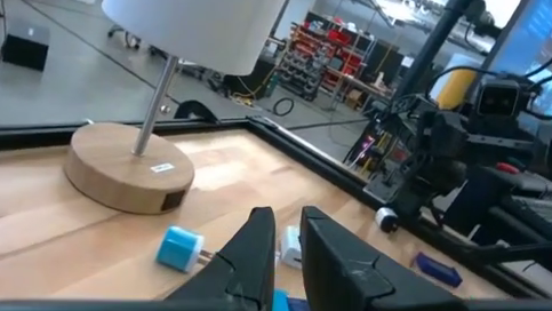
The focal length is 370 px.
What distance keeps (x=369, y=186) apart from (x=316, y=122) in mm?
4169

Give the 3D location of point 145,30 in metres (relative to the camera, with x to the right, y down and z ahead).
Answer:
(-0.106, -0.102, 0.295)

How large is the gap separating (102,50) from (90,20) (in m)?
1.016

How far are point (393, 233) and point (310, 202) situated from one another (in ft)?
0.532

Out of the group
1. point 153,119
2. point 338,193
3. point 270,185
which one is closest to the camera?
point 153,119

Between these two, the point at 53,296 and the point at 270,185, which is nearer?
the point at 53,296

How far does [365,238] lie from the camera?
57.8 cm

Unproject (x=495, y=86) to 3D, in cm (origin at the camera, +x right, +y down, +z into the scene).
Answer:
(29.9, -9.5, 52.1)

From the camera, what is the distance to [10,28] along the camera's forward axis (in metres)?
2.763

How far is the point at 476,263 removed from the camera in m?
0.654

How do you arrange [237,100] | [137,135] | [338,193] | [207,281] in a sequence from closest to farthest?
[207,281] < [137,135] < [338,193] < [237,100]

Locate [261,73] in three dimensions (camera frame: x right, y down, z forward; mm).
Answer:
(-203, -1070, 4860)

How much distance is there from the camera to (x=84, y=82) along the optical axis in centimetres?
302.8

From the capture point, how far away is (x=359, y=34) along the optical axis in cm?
486.8

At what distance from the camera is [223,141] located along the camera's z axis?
675 mm

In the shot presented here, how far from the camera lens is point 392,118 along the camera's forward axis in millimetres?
935

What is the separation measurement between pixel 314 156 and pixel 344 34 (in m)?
4.413

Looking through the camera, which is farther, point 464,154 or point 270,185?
point 270,185

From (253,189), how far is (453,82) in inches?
26.58

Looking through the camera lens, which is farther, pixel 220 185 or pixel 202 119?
pixel 202 119

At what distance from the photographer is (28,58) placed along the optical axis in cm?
273.4

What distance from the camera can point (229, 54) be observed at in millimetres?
322

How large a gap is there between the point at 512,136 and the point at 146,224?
0.479 meters
